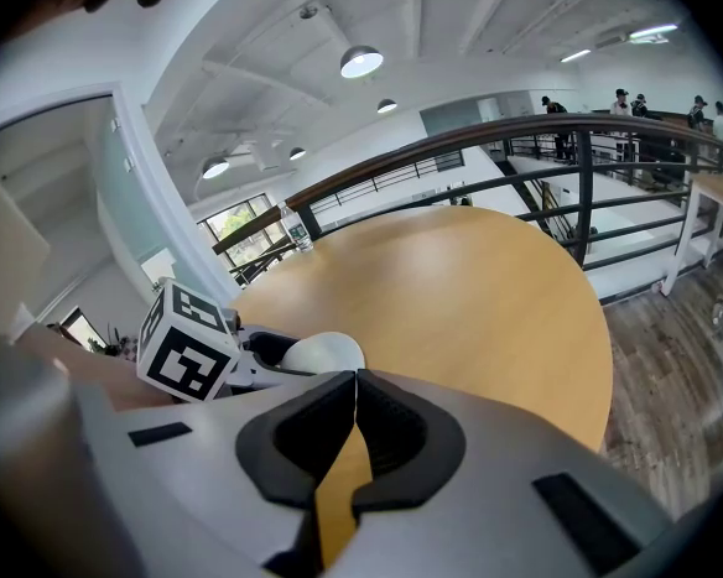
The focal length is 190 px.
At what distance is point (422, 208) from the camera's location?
2.092 ft

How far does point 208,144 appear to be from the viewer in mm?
2807

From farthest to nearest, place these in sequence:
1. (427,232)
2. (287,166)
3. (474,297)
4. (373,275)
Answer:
(287,166), (427,232), (373,275), (474,297)

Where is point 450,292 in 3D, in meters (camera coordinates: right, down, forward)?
(0.139, 0.007, 0.280)

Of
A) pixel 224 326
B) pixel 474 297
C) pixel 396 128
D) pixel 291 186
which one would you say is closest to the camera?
pixel 224 326

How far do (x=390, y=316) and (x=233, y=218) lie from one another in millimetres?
6154

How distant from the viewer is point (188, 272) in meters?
0.948

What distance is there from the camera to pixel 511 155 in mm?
3910

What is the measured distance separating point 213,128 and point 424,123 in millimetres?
5838

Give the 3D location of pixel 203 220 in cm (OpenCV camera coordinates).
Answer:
(-414.3, -172.3, 383.6)

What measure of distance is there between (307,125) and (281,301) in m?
6.715

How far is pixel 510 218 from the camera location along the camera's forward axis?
0.362 meters

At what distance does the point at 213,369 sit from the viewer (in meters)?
0.119

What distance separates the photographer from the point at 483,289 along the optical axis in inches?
10.05

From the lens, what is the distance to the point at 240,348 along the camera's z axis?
0.605 feet

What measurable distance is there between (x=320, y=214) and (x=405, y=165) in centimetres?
561.8

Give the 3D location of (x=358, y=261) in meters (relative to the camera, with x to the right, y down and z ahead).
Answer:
(-0.008, -0.072, 0.492)

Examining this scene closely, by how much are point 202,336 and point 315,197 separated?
811 mm

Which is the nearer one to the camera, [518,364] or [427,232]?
[518,364]

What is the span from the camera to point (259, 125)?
3.438 metres

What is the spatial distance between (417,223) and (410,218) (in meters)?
0.075

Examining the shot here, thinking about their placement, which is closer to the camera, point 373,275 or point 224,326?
point 224,326

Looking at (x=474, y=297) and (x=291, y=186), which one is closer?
(x=474, y=297)
